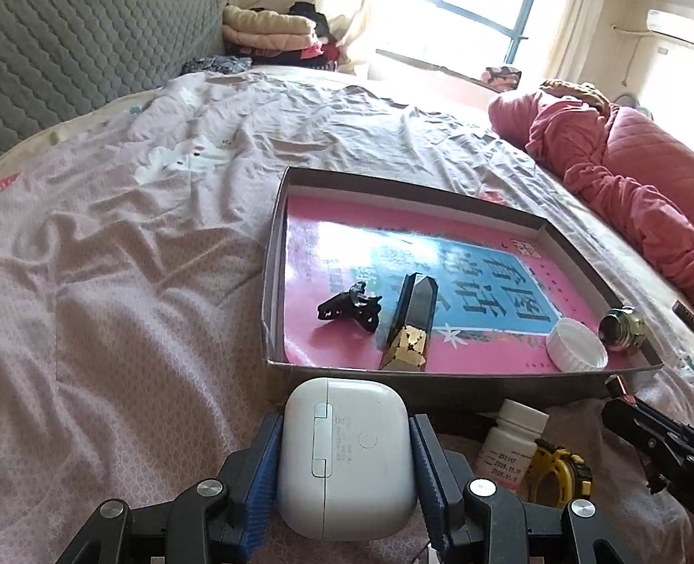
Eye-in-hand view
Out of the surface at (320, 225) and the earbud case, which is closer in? the earbud case
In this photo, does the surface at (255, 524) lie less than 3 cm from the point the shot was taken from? nope
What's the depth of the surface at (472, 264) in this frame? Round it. roughly 28 cm
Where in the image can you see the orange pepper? not visible
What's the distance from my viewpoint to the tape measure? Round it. roughly 12 cm
